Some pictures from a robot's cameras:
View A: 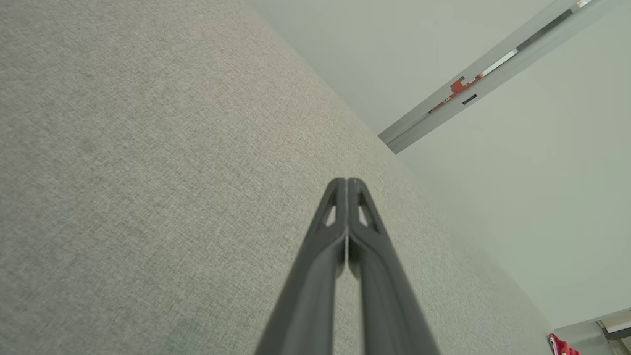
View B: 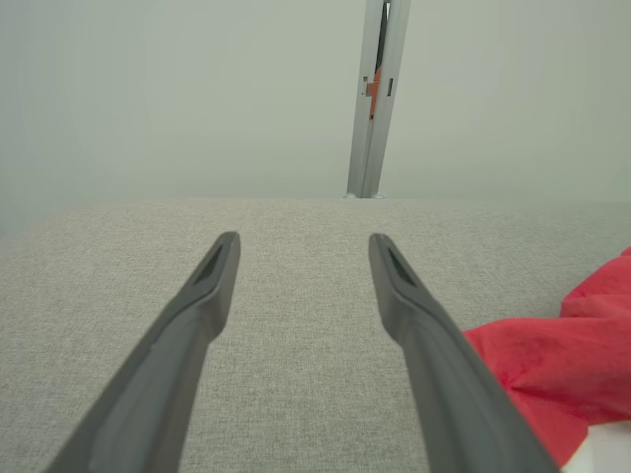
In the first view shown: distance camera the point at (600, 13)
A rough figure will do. 0.53 m
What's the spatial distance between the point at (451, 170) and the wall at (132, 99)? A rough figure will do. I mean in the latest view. 0.73 m
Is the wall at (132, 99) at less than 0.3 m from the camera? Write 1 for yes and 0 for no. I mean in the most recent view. 0
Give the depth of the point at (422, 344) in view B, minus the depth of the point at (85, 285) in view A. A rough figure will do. -0.07 m
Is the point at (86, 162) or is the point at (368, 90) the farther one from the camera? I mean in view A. the point at (368, 90)
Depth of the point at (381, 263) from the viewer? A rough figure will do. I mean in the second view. 0.10 m
